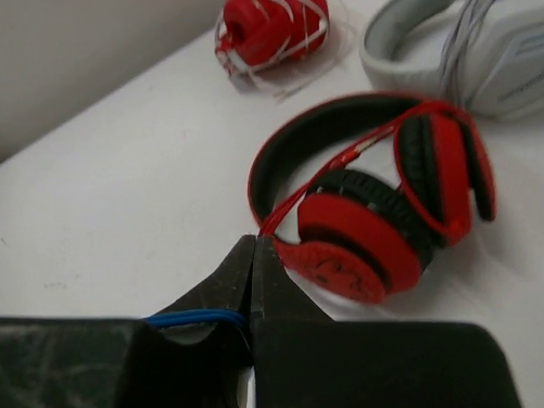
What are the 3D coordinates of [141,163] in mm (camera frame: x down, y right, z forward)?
(-45, -144, 470)

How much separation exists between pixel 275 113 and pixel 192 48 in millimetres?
219

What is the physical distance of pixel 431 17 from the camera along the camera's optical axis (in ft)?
1.432

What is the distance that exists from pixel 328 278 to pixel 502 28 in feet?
0.662

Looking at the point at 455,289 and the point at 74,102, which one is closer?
the point at 455,289

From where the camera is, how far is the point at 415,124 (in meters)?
0.257

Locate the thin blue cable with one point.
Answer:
(187, 318)

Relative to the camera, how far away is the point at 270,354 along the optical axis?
33 millimetres

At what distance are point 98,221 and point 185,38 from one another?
1.118 ft

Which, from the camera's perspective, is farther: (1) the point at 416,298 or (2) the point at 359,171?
(1) the point at 416,298

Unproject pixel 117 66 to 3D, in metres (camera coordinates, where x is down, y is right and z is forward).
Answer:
(-0.202, -0.227, 0.619)

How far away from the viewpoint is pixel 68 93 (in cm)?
61.1

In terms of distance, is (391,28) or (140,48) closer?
(391,28)

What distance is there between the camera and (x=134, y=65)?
62.9 cm

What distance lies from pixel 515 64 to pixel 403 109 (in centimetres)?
8.2

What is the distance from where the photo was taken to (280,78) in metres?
0.473

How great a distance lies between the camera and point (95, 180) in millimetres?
481

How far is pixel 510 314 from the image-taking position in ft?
0.849
